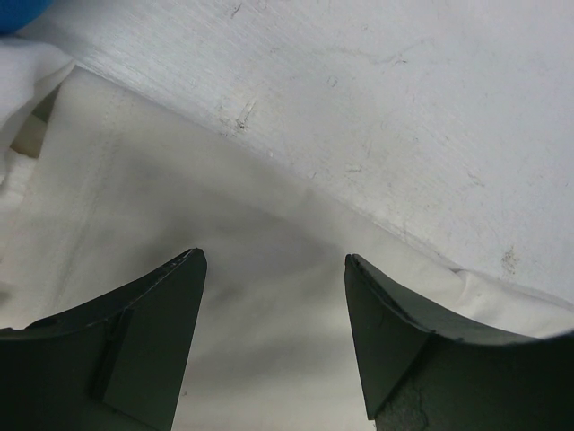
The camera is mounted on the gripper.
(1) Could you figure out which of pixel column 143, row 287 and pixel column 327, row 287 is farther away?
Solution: Pixel column 327, row 287.
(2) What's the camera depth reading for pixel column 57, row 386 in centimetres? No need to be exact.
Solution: 6 cm.
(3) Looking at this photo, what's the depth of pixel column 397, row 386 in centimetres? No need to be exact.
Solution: 8 cm.
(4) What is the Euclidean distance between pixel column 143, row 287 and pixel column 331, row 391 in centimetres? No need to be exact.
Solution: 14 cm.
